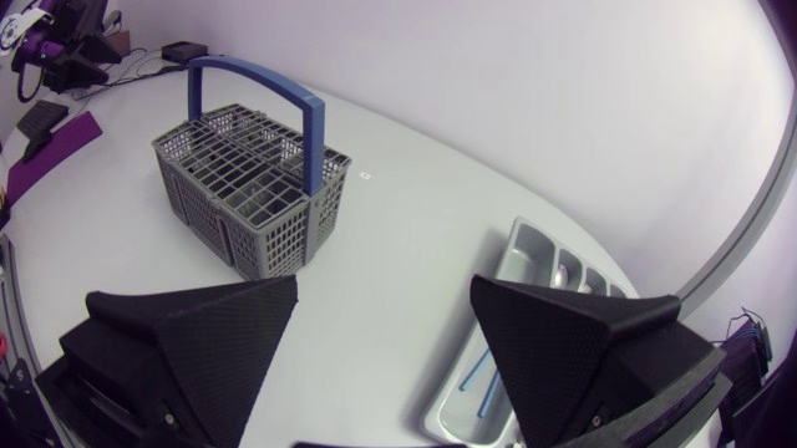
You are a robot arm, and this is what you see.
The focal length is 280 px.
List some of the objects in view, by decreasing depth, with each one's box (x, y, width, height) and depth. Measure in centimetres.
- gray plastic cutlery tray: [422, 218, 204, 230], 44.4 cm
- metal spoon: [553, 264, 16, 25], 40.0 cm
- gray dishwasher cutlery basket: [153, 56, 198, 223], 24.5 cm

